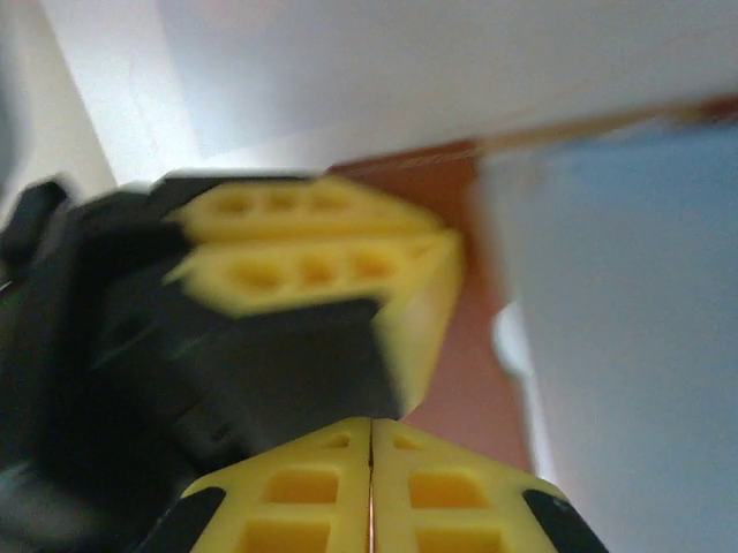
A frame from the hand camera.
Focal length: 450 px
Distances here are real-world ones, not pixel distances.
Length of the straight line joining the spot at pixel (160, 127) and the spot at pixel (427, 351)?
25.4 centimetres
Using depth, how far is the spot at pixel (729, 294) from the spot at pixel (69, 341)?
10.9 centimetres
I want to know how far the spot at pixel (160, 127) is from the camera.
28.0 centimetres
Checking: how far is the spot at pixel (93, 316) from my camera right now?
8.3 centimetres
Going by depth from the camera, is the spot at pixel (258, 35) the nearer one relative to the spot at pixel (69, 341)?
No
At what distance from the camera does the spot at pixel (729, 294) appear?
7.4 centimetres
